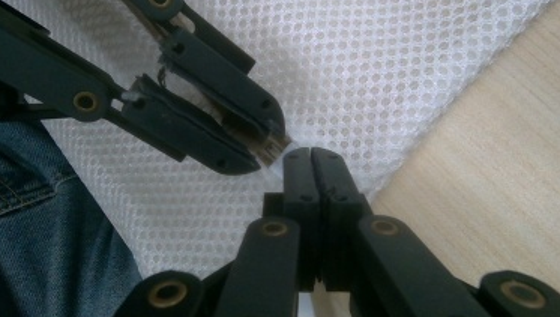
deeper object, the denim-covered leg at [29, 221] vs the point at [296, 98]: denim-covered leg at [29, 221]
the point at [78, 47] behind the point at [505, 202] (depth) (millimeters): 31
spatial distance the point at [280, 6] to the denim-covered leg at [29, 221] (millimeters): 190
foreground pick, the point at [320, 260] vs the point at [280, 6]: point at [320, 260]
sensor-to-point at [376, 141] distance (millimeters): 106
